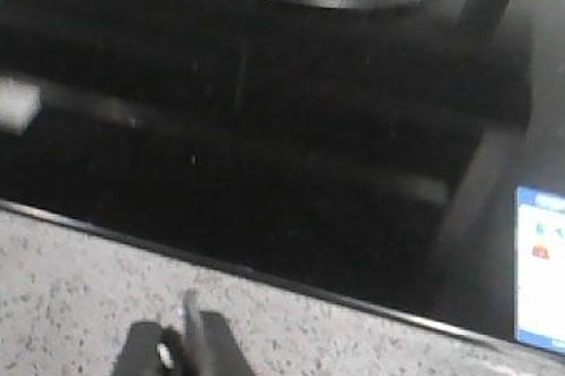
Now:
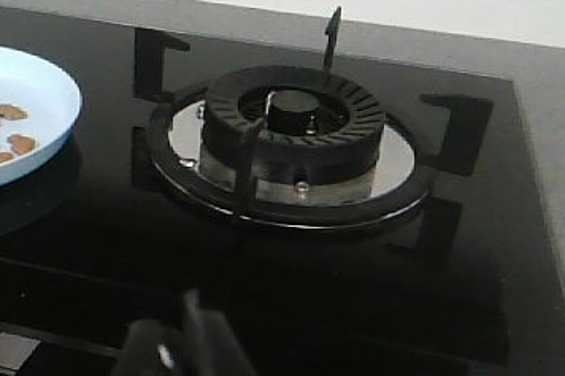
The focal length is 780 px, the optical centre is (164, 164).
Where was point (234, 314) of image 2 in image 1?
[250, 107]
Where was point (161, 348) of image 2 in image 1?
on the gripper
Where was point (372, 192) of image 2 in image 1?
out of view
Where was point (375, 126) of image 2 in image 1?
out of view
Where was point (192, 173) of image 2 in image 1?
out of view
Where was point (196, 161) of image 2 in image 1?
out of view
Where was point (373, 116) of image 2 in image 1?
out of view
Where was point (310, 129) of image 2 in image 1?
out of view
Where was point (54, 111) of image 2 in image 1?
out of view
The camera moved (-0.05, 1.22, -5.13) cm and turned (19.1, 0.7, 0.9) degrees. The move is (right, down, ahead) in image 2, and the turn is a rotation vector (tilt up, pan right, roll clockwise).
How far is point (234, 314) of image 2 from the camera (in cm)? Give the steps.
In image 1: (250, 107)
Lens distortion: small
Without the rotation = (250, 107) rotated by (-19.1, -0.7, -0.9) degrees = (244, 370)
Disparity in y = 370 - 314 = 56 px
Pixels from centre = 370 - 164 = 206 px
Depth = (focal length * move down - pixels from centre * move ahead) / disparity = (780 * 1.22 - 206 * (-5.13)) / 56 = (951.6 - (-1056.78)) / 56 = 2008.38 / 56 = 35.9 cm
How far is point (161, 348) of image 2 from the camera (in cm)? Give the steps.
In image 1: it moves with the camera, so can't triangulate
Estimated depth ≈ 10.1 cm
